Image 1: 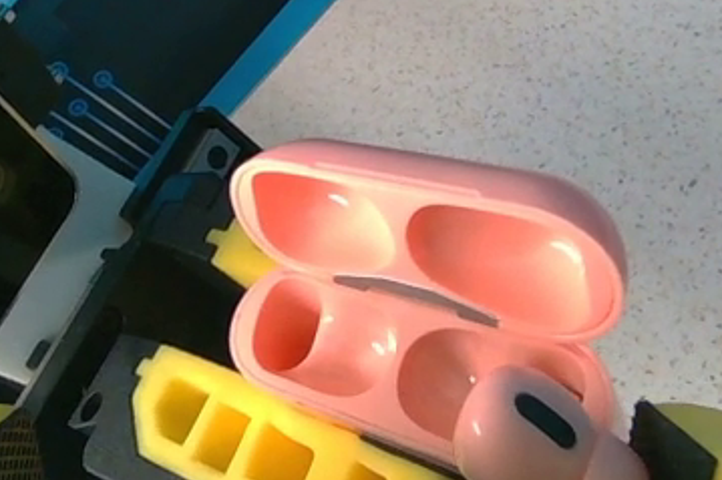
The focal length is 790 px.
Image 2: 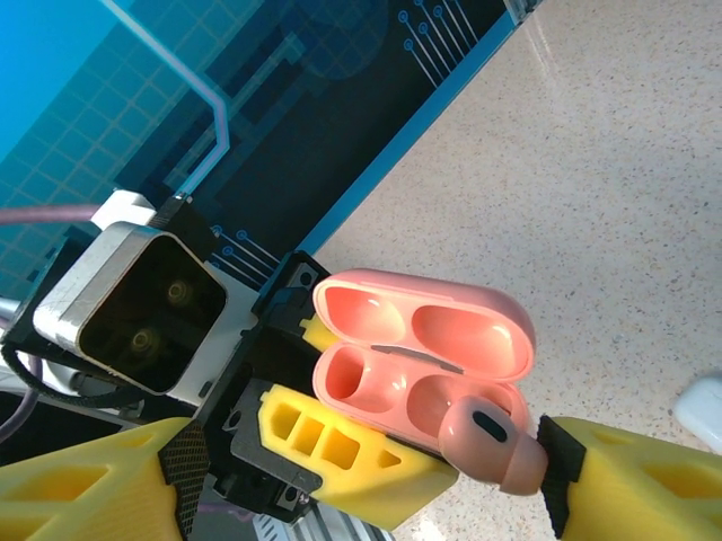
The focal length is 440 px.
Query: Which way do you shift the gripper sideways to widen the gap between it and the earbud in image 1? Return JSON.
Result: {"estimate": "left"}
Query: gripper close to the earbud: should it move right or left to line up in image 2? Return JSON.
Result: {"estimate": "right"}
